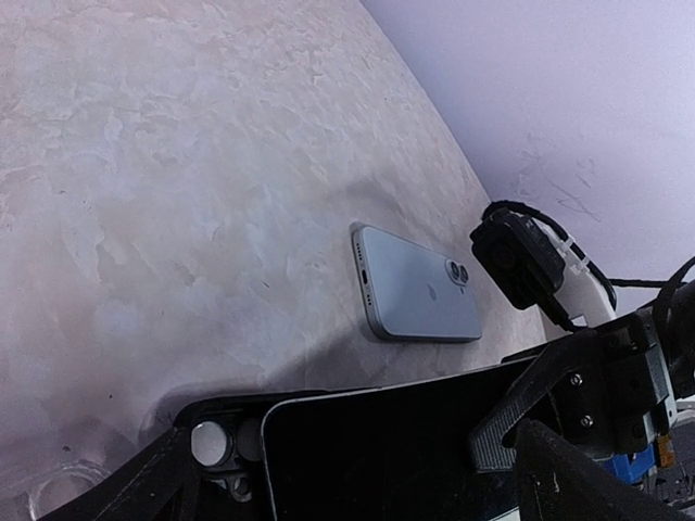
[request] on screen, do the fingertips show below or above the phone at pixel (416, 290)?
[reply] below
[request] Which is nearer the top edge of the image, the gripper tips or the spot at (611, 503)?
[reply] the gripper tips
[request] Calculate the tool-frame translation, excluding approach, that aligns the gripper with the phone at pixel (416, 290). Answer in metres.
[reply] right: 0.044, then down: 0.040
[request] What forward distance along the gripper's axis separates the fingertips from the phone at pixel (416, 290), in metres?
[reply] 0.154
